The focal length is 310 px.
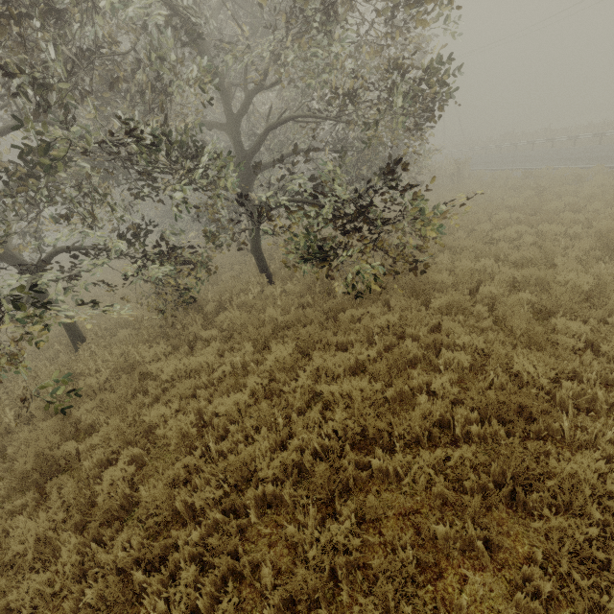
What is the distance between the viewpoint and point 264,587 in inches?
123

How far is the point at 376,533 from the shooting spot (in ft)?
11.5

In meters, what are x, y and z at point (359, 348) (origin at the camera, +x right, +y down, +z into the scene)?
(1.05, 0.84, 6.19)

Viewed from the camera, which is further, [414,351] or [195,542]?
[414,351]

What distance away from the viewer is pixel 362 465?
13.9ft

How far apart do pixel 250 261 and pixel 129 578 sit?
37.7ft

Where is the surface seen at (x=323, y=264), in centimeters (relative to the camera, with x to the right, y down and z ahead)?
(37, -94, 678)

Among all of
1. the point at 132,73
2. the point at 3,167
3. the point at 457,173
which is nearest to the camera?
the point at 3,167

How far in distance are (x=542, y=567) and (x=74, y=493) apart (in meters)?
5.80

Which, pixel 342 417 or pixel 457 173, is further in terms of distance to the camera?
pixel 457 173

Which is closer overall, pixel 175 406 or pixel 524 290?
pixel 175 406

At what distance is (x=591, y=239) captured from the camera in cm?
852

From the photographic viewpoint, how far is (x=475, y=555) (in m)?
3.15

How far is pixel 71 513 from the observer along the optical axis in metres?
4.22

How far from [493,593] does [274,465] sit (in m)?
2.53

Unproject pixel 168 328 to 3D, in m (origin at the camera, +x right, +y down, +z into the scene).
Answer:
(-4.11, 0.64, 9.10)

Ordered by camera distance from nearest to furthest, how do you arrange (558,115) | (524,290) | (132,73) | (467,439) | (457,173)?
(467,439) → (132,73) → (524,290) → (457,173) → (558,115)

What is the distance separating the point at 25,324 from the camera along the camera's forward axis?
4.60 m

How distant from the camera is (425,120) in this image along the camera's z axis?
8000mm

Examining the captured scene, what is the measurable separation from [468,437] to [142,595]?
4.43 metres

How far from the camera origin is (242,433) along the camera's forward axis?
17.0 ft

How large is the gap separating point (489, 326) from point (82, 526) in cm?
767

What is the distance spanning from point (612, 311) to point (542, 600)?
17.5 feet
